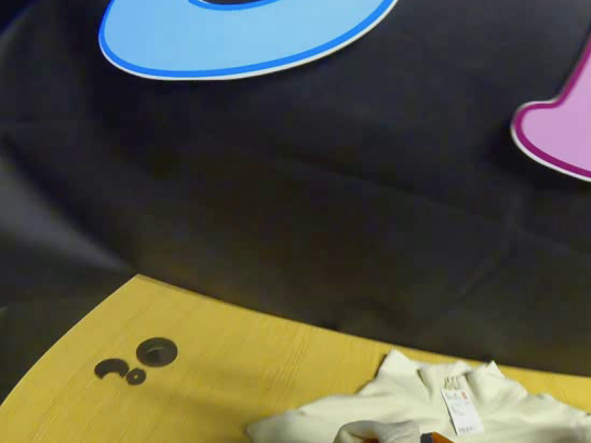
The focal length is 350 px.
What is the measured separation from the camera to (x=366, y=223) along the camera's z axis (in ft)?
1.03

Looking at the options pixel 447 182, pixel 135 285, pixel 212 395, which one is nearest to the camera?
pixel 447 182

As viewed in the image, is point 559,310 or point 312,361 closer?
point 559,310

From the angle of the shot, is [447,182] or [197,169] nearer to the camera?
[447,182]

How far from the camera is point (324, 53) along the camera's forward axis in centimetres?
24.1

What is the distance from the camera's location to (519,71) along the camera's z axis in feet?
0.66

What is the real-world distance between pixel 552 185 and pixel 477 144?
0.08 meters

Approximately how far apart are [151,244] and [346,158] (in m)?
0.28

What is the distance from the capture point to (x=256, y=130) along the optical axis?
0.30 m

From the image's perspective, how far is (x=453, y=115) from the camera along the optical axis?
0.24 meters

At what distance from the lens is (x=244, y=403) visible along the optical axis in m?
0.33

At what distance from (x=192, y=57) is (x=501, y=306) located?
1.375 ft

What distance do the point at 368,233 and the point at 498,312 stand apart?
181 millimetres

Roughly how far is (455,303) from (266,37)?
13.64 inches

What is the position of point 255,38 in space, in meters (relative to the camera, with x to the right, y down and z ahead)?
(-0.047, -0.168, 0.245)

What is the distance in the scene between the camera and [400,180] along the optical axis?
0.921ft

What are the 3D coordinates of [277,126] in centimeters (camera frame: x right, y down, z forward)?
(-2.0, -9.1, 28.9)

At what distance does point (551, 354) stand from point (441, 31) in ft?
1.48

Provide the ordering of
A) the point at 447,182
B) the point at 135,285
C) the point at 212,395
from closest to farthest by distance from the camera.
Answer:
the point at 447,182
the point at 212,395
the point at 135,285

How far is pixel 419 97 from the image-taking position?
0.24 metres

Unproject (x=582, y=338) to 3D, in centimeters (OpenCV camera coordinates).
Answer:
(35.4, 15.9, 29.7)

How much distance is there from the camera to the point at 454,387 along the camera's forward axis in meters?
0.33
